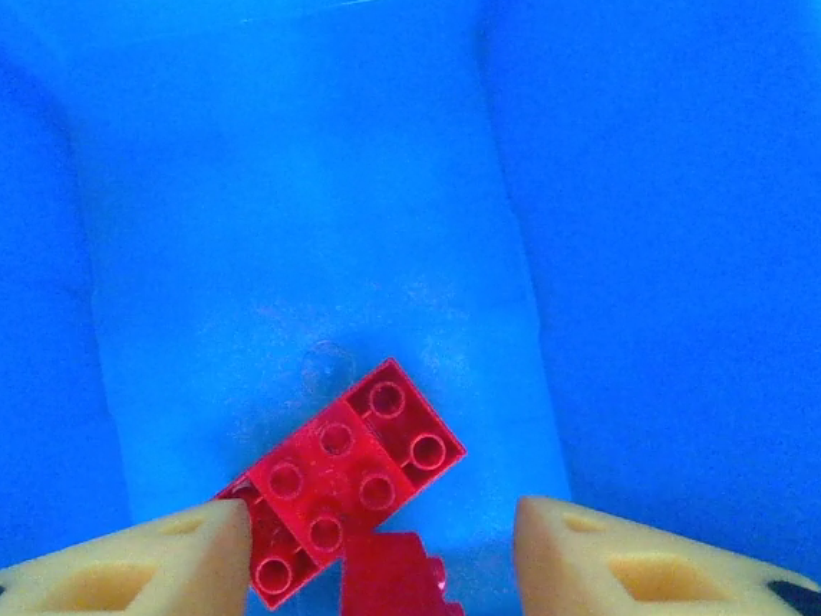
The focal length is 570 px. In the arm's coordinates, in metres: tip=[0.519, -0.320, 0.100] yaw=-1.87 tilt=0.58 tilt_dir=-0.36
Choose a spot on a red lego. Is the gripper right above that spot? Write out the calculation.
Red lego: at (333, 481)
Going straight down, the gripper lands at: (373, 489)
Gap right in the picture ≈ -0.010 m
Gap up in the picture ≈ 0.001 m
Picture right, in the arm's axes = (cos(yaw), sin(yaw)) = (cos(-1.87), sin(-1.87)) = (-0.295, -0.956)
Picture up, in the arm's axes = (-sin(yaw), cos(yaw)) = (0.956, -0.295)
Move = gap right * picture right + gap up * picture up = -0.010 * (-0.295, -0.956) + 0.001 * (0.956, -0.295) = (0.004, 0.009) m
New position = tip + move = (0.519, -0.320) + (0.004, 0.009) = (0.523, -0.311) m
Distance to move = sqrt(0.004^2 + 0.009^2) = 0.010 m
Lined up (within 0.02 m)? 0.010 < 0.02, so yes
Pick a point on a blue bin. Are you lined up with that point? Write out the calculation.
Blue bin: at (200, 196)
Going straight down, the gripper lands at: (373, 489)
Gap right in the picture ≈ -0.051 m
Gap up in the picture ≈ 0.081 m
Picture right, in the arm's axes = (cos(yaw), sin(yaw)) = (cos(-1.87), sin(-1.87)) = (-0.295, -0.956)
Picture up, in the arm's axes = (-sin(yaw), cos(yaw)) = (0.956, -0.295)
Move = gap right * picture right + gap up * picture up = -0.051 * (-0.295, -0.956) + 0.081 * (0.956, -0.295) = (0.092, 0.025) m
New position = tip + move = (0.519, -0.320) + (0.092, 0.025) = (0.611, -0.295) m
Distance to move = sqrt(0.092^2 + 0.025^2) = 0.095 m
Lined up (within 0.02 m)? 0.095 >= 0.02, so no
